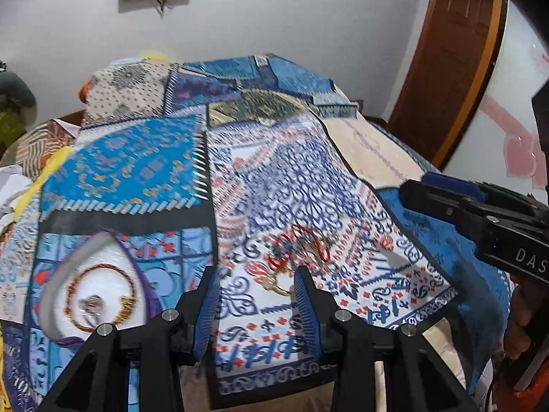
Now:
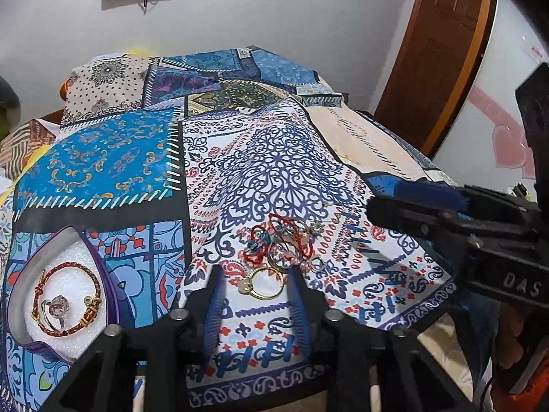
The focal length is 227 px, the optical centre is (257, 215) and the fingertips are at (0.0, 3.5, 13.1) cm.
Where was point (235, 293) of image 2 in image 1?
[260, 292]
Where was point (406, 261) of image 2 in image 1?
[410, 269]
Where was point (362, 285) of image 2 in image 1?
[372, 289]
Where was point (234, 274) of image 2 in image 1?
[259, 273]
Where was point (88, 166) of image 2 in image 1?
[115, 172]
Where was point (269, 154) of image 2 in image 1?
[291, 168]
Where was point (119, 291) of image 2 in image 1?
[151, 291]
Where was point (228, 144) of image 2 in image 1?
[251, 156]
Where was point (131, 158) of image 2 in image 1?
[158, 166]
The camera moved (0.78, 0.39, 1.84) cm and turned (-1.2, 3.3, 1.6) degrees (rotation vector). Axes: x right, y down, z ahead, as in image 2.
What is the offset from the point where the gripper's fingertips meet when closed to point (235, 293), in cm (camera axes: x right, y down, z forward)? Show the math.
In image 1: (260, 292)
Lens distortion: too large to triangulate
Depth ≈ 11.3 cm
Right of the camera ≈ -1.2 cm
Down from the camera ≈ 4.1 cm
Offset = (right, down, depth) - fingertips = (-1.2, 4.1, 11.3) - (0.0, 3.5, 13.1) = (-1.2, 0.6, -1.8) cm
Between the fingers? yes
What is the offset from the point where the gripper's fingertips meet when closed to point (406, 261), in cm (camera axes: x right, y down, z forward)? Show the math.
In image 1: (410, 269)
Lens distortion: too large to triangulate
Depth ≈ 12.5 cm
Right of the camera ≈ 9.9 cm
Down from the camera ≈ 3.0 cm
Offset = (right, down, depth) - fingertips = (9.9, 3.0, 12.5) - (0.0, 3.5, 13.1) = (9.9, -0.5, -0.6) cm
Between the fingers? no
